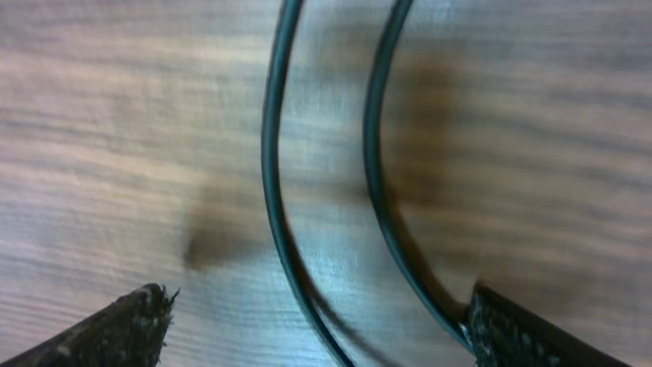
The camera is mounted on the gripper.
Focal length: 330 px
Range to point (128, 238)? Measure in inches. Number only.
4.3
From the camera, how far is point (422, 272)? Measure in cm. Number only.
9.5
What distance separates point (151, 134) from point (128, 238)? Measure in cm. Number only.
3.8
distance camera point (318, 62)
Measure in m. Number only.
0.081
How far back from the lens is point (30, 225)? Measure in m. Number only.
0.113
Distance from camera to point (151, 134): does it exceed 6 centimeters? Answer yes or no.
yes
